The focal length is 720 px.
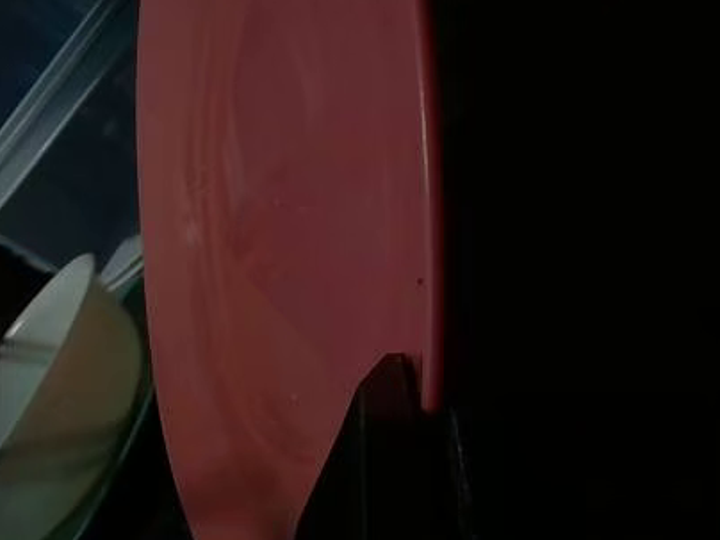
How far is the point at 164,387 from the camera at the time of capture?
23.8cm

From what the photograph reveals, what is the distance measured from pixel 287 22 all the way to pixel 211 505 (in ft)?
0.42

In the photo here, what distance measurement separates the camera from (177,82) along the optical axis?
0.23 metres

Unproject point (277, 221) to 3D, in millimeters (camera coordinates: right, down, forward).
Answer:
(-22, -13, 190)

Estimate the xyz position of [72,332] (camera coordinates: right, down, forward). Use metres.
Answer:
(-0.124, 0.027, 0.305)

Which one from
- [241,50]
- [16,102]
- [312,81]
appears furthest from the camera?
[16,102]

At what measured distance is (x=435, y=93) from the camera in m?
0.08

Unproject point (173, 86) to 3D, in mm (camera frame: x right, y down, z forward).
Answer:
(-61, -60, 232)

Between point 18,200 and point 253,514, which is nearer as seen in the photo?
point 253,514

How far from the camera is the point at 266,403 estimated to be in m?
0.19

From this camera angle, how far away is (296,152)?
17.2 centimetres

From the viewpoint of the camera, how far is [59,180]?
16.90 inches

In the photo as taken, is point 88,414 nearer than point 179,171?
No

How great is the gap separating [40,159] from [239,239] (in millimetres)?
261

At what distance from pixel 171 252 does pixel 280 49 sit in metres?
0.10

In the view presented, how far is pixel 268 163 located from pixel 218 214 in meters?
0.04

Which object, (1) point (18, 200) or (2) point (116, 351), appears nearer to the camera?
(2) point (116, 351)

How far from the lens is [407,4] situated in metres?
0.08

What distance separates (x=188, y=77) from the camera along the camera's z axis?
8.88 inches

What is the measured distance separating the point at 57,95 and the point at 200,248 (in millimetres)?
232

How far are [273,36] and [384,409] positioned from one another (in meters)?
0.12

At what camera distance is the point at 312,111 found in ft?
0.52

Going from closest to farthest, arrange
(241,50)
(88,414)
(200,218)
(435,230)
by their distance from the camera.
(435,230) → (241,50) → (200,218) → (88,414)
